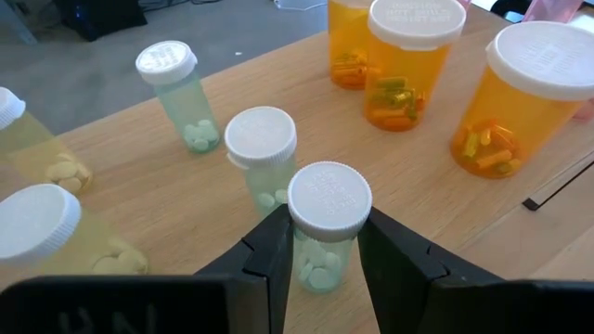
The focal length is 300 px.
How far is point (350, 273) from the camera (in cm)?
13.2
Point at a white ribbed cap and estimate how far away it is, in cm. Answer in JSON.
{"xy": [40, 210], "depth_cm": 9.5}
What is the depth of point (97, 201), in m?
0.16
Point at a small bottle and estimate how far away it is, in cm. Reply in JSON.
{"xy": [165, 61], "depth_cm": 13.6}
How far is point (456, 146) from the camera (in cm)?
16.8
